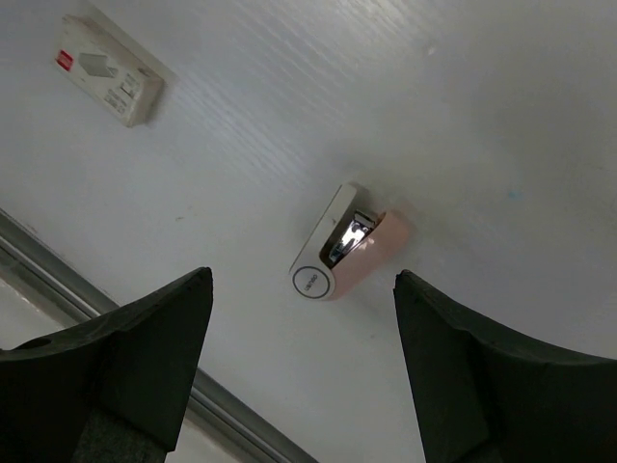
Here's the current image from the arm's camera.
> The metal rail at x=58, y=280 further away than the red label at x=65, y=60?
Yes.
> Point x=333, y=404 is how far from the camera in centimetres?
27.9 cm.
> Quick check: how far is the metal rail at x=58, y=280 from the red label at x=65, y=60 in centimetres?
19.3 cm.
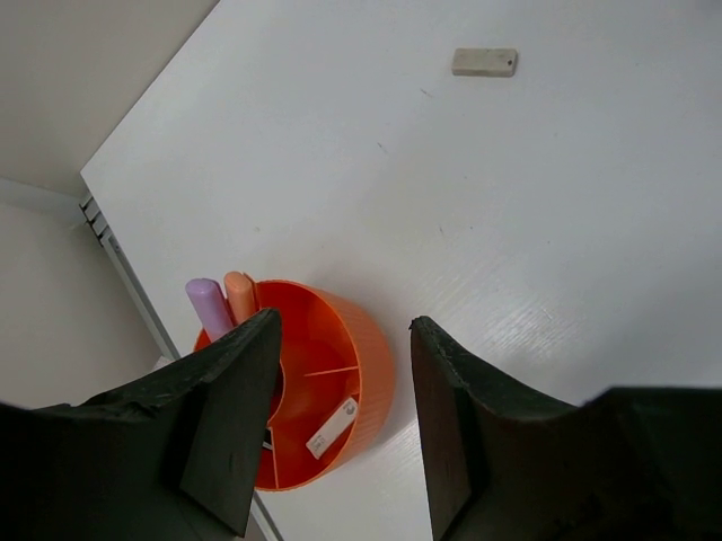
> The lilac pen at x=205, y=308 further away than the white eraser at x=485, y=62?
No.
> The orange tub at x=378, y=361 is how far from the camera in centimetres?
32.9 cm.
> Quick check: how far is the lilac pen at x=205, y=308 from the white eraser at x=485, y=62 in centimetres?
31.2 cm.
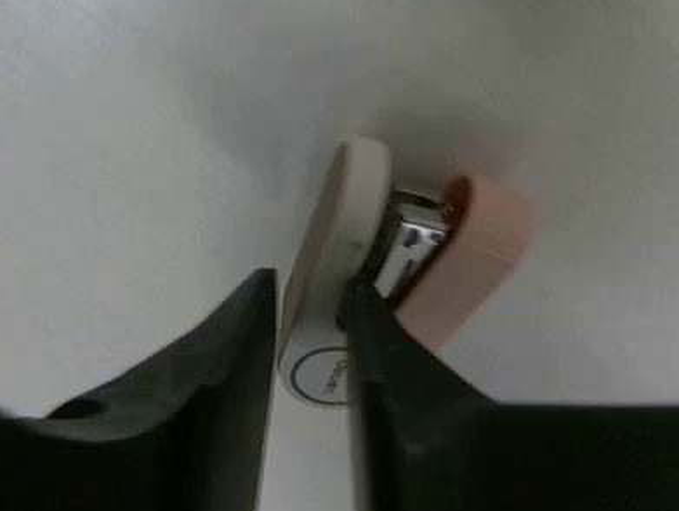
> The small stapler at x=346, y=195 further away than point x=521, y=287?
No.
> Point x=165, y=315 is how far from the camera in centimetres?
18.4 cm.
> Quick check: how far is the small stapler at x=346, y=195 from point x=476, y=113 in centimetres?
3.5 cm.
